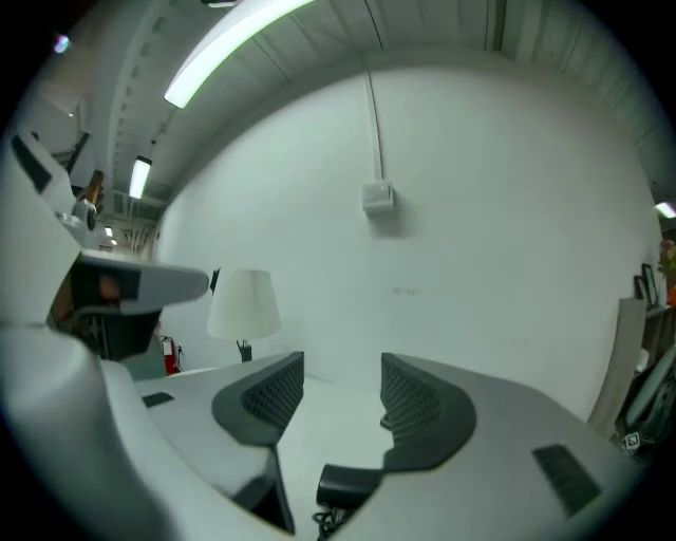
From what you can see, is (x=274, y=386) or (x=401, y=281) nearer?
(x=274, y=386)

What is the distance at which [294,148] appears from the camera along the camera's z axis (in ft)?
1.970

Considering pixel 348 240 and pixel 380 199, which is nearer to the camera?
pixel 380 199

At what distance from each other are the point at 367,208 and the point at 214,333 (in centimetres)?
51.6

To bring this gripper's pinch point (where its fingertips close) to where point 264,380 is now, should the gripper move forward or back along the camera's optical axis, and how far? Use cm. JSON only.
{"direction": "back", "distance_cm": 4.2}

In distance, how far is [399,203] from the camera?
425mm

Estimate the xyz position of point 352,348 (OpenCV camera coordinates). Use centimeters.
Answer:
(3.7, 23.3, 45.3)

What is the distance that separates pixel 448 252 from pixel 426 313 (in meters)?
0.172

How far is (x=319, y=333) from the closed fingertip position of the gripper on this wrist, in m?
0.424

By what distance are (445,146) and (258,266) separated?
81.3 centimetres

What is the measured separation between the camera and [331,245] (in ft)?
1.645

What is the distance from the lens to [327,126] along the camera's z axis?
539mm

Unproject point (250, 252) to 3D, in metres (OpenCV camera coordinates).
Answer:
(-0.398, -0.084, 0.656)

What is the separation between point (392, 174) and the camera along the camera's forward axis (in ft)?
1.425

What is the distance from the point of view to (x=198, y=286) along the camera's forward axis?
0.102 meters

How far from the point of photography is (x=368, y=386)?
1.381 ft

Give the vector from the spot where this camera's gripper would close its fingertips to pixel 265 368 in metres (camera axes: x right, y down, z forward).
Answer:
(-0.034, 0.001, -0.030)

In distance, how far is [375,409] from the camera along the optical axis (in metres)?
0.341

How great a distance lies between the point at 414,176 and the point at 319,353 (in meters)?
0.630

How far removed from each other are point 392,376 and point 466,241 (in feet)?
1.391

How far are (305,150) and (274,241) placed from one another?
0.409 metres

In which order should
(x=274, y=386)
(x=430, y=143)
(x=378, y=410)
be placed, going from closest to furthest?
(x=274, y=386) < (x=378, y=410) < (x=430, y=143)

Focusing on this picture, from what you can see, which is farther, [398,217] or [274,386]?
[398,217]

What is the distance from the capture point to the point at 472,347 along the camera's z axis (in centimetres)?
32.6

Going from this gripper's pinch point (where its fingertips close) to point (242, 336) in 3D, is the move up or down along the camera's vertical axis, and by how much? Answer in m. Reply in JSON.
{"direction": "down", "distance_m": 0.102}

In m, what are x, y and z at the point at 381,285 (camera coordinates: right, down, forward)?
(0.116, 0.042, 0.434)

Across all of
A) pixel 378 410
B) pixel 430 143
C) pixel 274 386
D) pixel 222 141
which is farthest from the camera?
pixel 222 141
